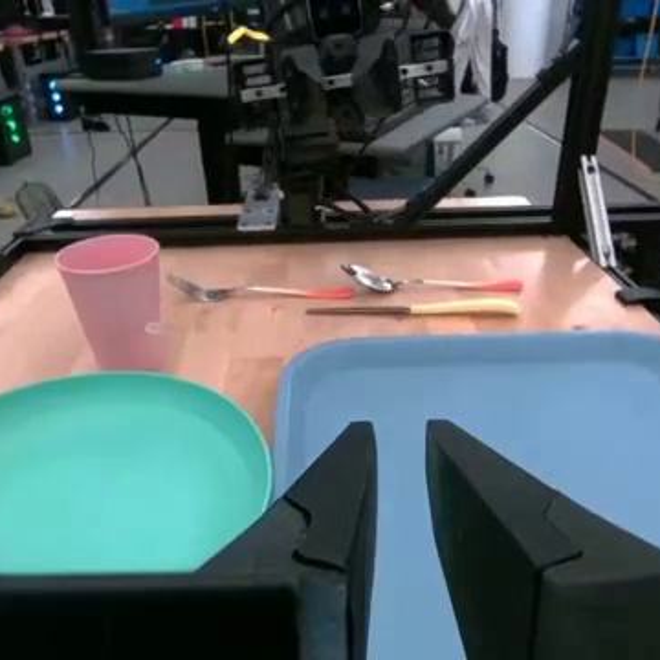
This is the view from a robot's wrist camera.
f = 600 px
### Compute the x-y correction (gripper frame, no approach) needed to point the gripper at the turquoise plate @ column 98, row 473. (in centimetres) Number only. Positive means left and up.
[17.8, -17.3]

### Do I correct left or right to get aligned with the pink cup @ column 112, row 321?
left

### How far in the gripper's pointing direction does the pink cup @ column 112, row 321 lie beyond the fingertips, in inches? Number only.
13.5

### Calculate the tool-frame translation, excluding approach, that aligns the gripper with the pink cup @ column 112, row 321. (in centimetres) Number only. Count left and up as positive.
[18.9, -9.2]

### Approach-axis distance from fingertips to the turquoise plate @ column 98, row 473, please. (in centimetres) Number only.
25.3

